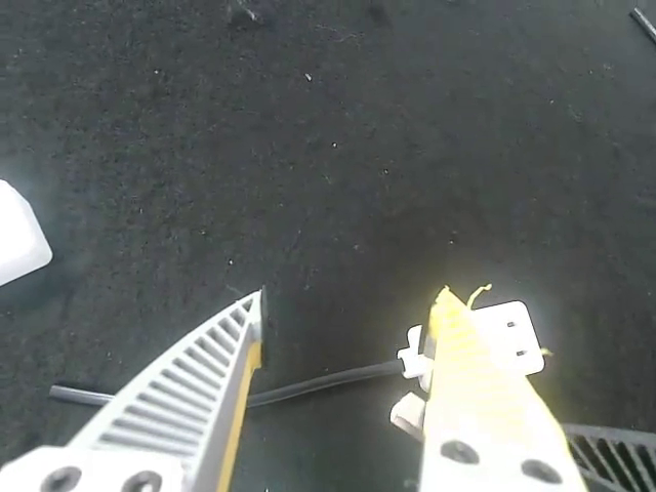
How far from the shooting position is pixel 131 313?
181mm

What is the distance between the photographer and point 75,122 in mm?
207

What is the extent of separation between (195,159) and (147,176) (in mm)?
22

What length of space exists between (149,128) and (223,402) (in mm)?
160

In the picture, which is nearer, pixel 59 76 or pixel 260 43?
pixel 59 76

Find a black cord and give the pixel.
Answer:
[317, 382]

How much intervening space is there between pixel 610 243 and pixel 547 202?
3.9 centimetres

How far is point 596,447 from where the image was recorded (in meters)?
0.112

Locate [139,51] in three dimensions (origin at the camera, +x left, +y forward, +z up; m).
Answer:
(0.086, 0.229, 0.092)

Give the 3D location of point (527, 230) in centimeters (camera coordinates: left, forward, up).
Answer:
(-10.7, 23.8, 0.5)

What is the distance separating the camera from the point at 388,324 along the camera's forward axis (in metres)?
0.203

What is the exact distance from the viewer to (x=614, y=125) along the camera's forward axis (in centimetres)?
28.1

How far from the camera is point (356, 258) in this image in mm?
211

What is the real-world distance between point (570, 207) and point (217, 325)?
0.215 m

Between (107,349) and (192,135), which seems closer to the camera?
(107,349)

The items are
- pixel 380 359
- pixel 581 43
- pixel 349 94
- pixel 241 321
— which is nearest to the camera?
pixel 241 321

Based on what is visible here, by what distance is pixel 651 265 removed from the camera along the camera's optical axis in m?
0.245

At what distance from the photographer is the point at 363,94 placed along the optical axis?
0.248m
